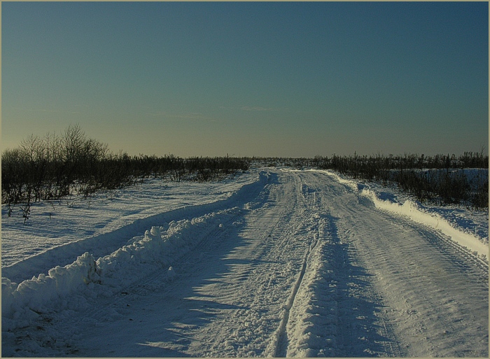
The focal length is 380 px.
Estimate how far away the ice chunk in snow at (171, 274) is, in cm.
657.2
